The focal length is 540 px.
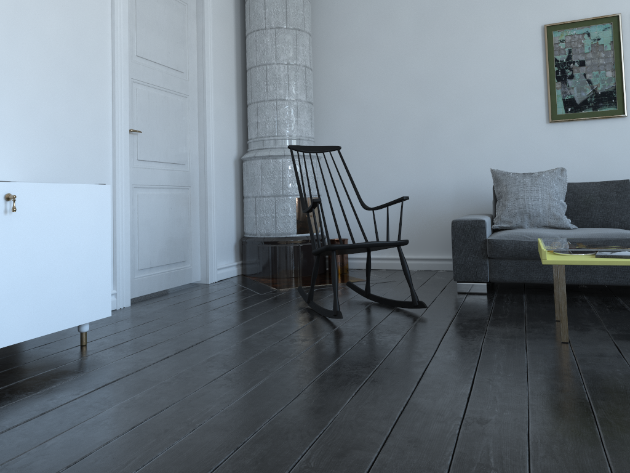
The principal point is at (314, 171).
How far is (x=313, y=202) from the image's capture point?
2.91 m

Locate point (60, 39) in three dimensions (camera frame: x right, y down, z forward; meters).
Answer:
(-1.42, -0.74, 3.03)

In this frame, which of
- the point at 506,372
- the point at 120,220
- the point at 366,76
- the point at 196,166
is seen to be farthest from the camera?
the point at 366,76

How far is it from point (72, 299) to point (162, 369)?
55cm

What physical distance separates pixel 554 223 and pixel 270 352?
94.1 inches

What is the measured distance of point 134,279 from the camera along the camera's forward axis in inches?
142

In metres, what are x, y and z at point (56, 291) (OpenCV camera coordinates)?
(-1.07, 0.49, 2.23)

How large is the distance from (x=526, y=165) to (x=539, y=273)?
1.37 m

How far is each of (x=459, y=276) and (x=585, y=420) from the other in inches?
80.6

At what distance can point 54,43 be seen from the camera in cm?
299

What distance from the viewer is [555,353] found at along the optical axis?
2.13m

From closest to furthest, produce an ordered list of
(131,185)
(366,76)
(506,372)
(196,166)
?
(506,372) → (131,185) → (196,166) → (366,76)

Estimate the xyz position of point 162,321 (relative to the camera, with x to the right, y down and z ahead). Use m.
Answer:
(-0.82, 0.81, 2.93)

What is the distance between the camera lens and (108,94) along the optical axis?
11.1 feet

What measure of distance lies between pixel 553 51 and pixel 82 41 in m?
3.56

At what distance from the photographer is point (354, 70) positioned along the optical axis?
506 cm

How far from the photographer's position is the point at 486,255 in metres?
3.48

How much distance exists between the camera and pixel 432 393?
1730 millimetres

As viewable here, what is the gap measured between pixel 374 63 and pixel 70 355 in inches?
141

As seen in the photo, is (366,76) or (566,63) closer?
(566,63)

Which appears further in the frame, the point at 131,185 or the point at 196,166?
the point at 196,166

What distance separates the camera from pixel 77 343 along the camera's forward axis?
2497mm

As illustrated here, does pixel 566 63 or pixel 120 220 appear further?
pixel 566 63
